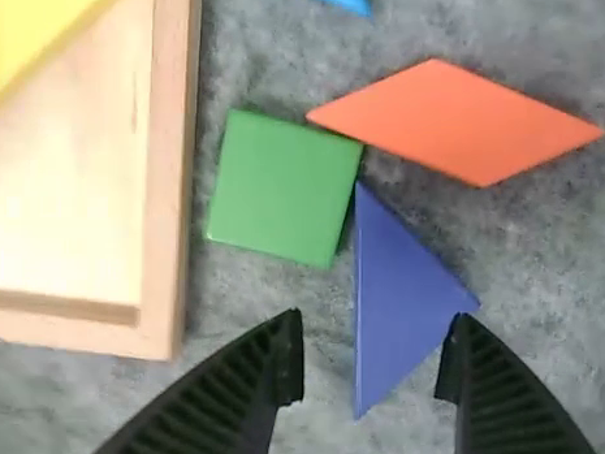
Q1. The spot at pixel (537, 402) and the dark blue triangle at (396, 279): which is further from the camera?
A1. The dark blue triangle at (396, 279) is farther.

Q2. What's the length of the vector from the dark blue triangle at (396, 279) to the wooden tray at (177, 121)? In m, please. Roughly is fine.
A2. approx 0.07m

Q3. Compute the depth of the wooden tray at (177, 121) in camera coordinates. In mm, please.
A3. 157mm.

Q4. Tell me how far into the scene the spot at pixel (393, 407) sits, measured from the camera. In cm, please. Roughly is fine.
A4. Looks like 17cm.

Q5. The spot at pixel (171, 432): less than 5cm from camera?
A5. No.

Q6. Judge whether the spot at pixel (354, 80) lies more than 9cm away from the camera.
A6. Yes.

